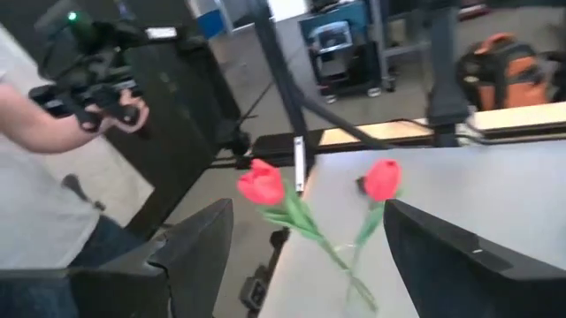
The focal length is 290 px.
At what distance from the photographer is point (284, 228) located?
0.70m

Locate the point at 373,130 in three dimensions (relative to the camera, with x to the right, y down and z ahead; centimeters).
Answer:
(27.5, -9.4, 87.9)

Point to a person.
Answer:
(44,177)

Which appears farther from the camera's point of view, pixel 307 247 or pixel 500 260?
pixel 307 247

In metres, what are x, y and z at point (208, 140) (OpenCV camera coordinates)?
(-0.755, -0.207, 2.844)

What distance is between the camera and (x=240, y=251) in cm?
178.8

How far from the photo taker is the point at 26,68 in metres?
1.60

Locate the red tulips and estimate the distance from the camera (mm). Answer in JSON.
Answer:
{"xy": [266, 186], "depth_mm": 336}

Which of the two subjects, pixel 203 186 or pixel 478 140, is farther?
pixel 203 186

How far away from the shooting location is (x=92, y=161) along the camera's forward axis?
1.86 metres

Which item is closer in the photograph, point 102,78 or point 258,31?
point 102,78

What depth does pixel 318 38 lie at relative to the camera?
2.54 meters

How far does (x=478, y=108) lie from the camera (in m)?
1.72

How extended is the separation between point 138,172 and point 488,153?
2.20 meters

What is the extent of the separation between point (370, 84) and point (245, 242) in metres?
1.91

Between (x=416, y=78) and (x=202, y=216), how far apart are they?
3085 mm

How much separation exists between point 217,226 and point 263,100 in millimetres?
3628

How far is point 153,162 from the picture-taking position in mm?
2295

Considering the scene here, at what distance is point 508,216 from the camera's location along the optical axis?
0.53m
